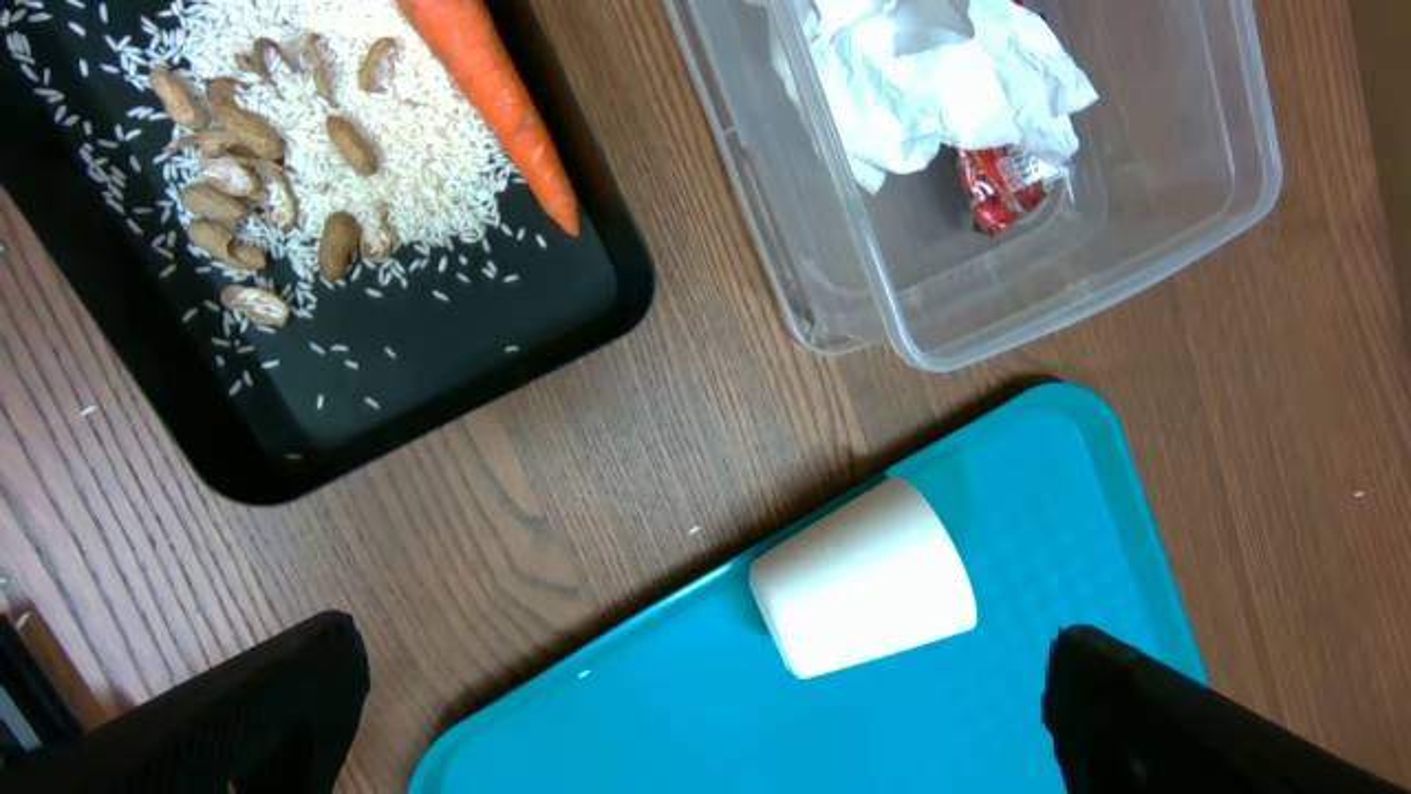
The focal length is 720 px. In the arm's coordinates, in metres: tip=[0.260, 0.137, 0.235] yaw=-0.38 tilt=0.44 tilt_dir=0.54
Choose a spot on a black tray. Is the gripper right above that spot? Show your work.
Black tray: pixel (267, 444)
Where the gripper would land: (556, 415)
Error right in the image ≈ -0.120 m
Error up in the image ≈ -0.009 m
Image right, in the arm's axes = (cos(yaw), sin(yaw)) = (cos(-0.38), sin(-0.38)) = (0.929, -0.371)
Image up, in the arm's axes = (-sin(yaw), cos(yaw)) = (0.371, 0.929)
Move = error right × image right + error up × image up = -0.120 × (0.929, -0.371) + (-0.009) × (0.371, 0.929) = (-0.115, 0.036) m
Goal = tip + move = (0.260, 0.137) + (-0.115, 0.036) = (0.145, 0.173) m
Distance to move = √((-0.115)² + 0.036²) = 0.121 m
Lined up (within 0.02 m)? 0.121 ≥ 0.02, so no
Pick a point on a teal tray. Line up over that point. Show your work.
Teal tray: pixel (673, 709)
Where the gripper would land: (556, 415)
Error right in the image ≈ 0.056 m
Error up in the image ≈ -0.150 m
Image right, in the arm's axes = (cos(yaw), sin(yaw)) = (cos(-0.38), sin(-0.38)) = (0.929, -0.371)
Image up, in the arm's axes = (-sin(yaw), cos(yaw)) = (0.371, 0.929)
Move = error right × image right + error up × image up = 0.056 × (0.929, -0.371) + (-0.150) × (0.371, 0.929) = (-0.004, -0.160) m
Goal = tip + move = (0.260, 0.137) + (-0.004, -0.160) = (0.256, -0.023) m
Distance to move = √((-0.004)² + (-0.160)²) = 0.160 m
Lined up already (within 0.02 m)? 0.160 ≥ 0.02, so no
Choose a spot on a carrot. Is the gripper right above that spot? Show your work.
Carrot: pixel (453, 40)
Where the gripper would land: (556, 415)
Error right in the image ≈ -0.040 m
Error up in the image ≈ 0.150 m
Image right, in the arm's axes = (cos(yaw), sin(yaw)) = (cos(-0.38), sin(-0.38)) = (0.929, -0.371)
Image up, in the arm's axes = (-sin(yaw), cos(yaw)) = (0.371, 0.929)
Move = error right × image right + error up × image up = -0.040 × (0.929, -0.371) + 0.150 × (0.371, 0.929) = (0.018, 0.154) m
Goal = tip + move = (0.260, 0.137) + (0.018, 0.154) = (0.278, 0.291) m
Distance to move = √(0.018² + 0.154²) = 0.155 m
Lined up (within 0.02 m)? 0.155 ≥ 0.02, so no
